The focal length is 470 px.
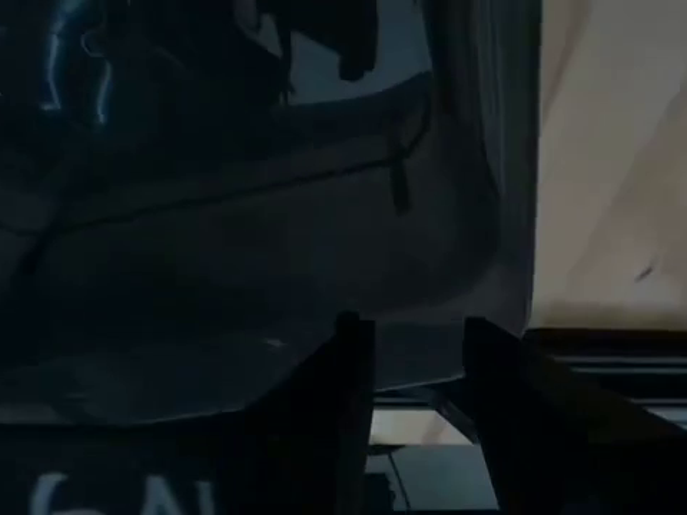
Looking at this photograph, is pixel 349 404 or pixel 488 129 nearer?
pixel 349 404

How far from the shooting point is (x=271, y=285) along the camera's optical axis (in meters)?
0.218

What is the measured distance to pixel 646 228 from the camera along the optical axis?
21.8 centimetres

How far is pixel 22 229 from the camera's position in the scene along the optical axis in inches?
7.99

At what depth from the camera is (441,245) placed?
0.214 metres

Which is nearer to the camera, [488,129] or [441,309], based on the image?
[488,129]

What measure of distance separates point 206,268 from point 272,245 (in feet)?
0.106

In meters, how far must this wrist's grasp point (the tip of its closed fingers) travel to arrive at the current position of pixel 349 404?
0.044

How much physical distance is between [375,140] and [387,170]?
1.4cm

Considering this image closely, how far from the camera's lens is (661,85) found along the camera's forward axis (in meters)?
0.164

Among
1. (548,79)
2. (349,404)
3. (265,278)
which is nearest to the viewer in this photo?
(349,404)

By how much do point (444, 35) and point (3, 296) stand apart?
0.728 feet

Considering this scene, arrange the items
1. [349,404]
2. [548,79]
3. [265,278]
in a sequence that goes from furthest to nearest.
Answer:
[265,278], [548,79], [349,404]

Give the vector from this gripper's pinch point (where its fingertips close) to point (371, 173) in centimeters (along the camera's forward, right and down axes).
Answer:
(8.0, -0.8, -5.4)

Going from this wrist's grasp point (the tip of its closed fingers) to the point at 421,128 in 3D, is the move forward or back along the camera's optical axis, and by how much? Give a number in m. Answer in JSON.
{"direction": "forward", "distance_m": 0.068}

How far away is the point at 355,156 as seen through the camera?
18.3cm

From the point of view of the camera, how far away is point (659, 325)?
0.919 feet

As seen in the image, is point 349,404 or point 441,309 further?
point 441,309

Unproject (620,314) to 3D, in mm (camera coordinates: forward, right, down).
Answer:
(271, 171, 35)

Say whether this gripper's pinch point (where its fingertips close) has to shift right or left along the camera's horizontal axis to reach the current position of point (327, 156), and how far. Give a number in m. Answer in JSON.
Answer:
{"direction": "left", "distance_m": 0.026}

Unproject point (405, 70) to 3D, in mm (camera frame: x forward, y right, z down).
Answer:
(161, 22, -65)

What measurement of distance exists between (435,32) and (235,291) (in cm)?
13.9

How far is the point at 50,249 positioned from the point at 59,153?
49 mm

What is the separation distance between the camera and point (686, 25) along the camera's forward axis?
5.83 inches

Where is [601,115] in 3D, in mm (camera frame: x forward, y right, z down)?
(173, 102, -56)

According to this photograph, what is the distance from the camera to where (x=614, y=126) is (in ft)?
0.580

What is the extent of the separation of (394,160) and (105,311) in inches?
6.09
